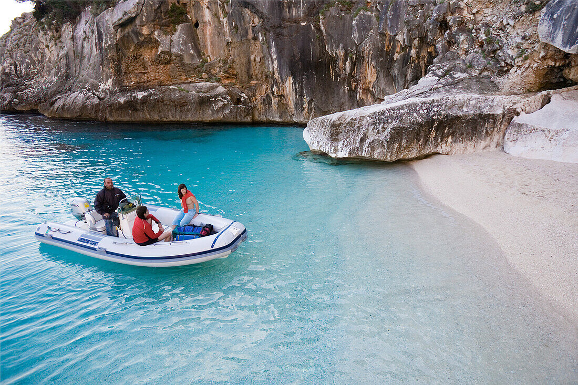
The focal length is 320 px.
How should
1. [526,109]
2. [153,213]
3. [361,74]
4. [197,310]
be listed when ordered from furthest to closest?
[361,74] > [526,109] > [153,213] > [197,310]

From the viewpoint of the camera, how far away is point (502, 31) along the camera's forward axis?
12555mm

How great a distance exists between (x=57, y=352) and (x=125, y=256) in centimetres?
181

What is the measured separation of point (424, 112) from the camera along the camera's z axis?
11.3 meters

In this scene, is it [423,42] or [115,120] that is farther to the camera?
[115,120]

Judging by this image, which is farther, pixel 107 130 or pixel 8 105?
pixel 8 105

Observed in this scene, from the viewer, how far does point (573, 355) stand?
3.81m

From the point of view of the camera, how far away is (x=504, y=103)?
10.7m

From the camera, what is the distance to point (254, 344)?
422 cm

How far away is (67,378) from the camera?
3836 millimetres

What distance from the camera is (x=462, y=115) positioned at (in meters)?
11.0

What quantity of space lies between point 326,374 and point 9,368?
395 cm

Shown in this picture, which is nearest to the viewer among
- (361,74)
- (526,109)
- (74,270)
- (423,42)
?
(74,270)

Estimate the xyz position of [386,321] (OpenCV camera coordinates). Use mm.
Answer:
(1400, 1839, 4520)

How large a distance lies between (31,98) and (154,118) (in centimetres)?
1806

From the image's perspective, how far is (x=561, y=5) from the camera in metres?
8.70

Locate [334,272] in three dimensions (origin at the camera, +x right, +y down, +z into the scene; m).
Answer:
(0.83, 1.44, 5.68)

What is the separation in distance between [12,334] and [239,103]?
2278 centimetres

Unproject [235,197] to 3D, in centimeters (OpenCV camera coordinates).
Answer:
(-159, 14, 941)

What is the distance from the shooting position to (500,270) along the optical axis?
5520mm

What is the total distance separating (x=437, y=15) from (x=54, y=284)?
736 inches

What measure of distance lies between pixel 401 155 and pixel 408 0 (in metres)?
11.3

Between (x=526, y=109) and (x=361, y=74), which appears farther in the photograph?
(x=361, y=74)
